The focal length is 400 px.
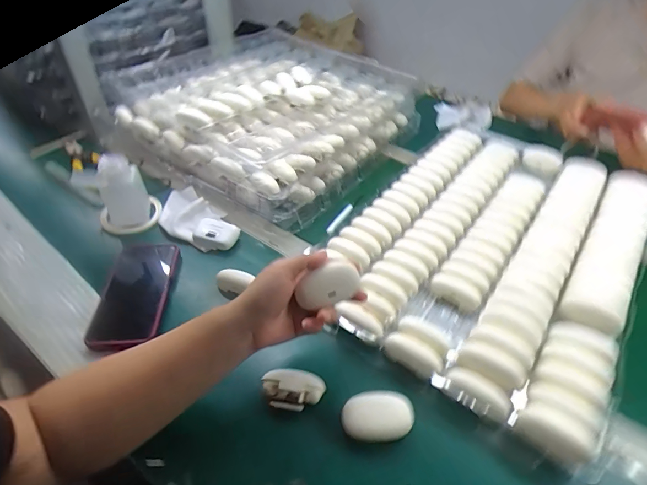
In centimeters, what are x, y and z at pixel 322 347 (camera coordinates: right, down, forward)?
(-0.1, 12.8, 48.8)

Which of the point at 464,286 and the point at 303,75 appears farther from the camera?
the point at 303,75

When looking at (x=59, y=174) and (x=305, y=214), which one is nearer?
(x=305, y=214)

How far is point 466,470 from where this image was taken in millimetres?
396

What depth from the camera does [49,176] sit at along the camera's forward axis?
72.7 centimetres

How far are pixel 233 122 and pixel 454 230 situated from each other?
0.414m

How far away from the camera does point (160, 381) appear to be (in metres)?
0.361

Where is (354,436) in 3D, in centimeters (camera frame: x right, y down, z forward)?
(3.1, 19.4, 40.1)

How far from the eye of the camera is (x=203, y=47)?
0.883 meters

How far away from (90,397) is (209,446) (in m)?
0.118

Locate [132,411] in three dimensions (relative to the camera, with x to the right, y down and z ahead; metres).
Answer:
(-0.170, 0.151, 0.357)

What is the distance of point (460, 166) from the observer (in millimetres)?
750

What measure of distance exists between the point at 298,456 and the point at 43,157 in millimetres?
697

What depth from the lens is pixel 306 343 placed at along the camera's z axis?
49.1cm

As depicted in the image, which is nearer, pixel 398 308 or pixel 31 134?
pixel 398 308

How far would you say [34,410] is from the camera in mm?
350

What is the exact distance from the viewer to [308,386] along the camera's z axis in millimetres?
417

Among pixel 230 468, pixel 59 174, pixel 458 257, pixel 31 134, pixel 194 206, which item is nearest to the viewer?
pixel 230 468

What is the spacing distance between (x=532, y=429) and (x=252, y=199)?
1.529 ft

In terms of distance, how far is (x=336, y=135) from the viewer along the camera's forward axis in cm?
69.5

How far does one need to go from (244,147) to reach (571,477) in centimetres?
58.1

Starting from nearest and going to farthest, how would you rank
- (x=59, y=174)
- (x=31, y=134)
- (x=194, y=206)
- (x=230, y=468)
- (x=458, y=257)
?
(x=230, y=468), (x=458, y=257), (x=194, y=206), (x=59, y=174), (x=31, y=134)

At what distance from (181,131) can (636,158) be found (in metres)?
0.773
